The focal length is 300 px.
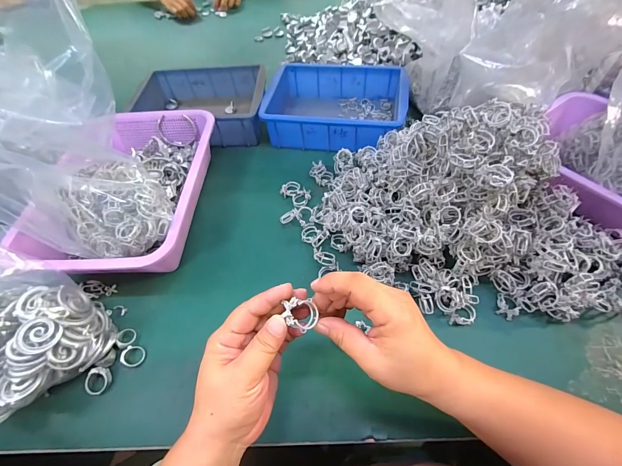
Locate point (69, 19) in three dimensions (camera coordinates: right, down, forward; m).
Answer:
(-0.219, -0.194, 0.273)

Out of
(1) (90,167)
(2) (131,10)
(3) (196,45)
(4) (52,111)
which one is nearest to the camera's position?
(4) (52,111)

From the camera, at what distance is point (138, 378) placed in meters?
0.35

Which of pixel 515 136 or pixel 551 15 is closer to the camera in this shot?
pixel 515 136

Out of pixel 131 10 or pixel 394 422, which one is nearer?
pixel 394 422

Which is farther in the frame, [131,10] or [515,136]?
[131,10]

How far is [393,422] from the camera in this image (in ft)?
1.01

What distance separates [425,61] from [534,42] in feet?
0.61

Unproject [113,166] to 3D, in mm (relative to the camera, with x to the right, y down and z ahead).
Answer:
(-286, -97, 437)

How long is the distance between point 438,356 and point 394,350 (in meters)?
0.04

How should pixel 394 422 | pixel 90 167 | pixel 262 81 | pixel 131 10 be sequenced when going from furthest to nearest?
pixel 131 10 > pixel 262 81 > pixel 90 167 > pixel 394 422

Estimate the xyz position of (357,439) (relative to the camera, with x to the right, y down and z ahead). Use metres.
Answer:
(0.047, 0.209, 0.305)

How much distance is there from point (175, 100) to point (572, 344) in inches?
30.94

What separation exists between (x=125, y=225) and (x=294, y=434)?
0.31 metres

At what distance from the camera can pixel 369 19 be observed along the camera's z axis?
0.67 m

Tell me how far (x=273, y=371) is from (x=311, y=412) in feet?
0.30

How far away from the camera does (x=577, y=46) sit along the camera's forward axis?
0.51 meters

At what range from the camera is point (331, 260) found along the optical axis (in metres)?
0.41

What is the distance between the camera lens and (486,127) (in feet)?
1.06

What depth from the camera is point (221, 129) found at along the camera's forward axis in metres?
0.55

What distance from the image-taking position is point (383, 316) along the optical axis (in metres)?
0.22

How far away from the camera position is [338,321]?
0.820 ft

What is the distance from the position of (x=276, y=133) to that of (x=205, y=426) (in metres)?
0.45
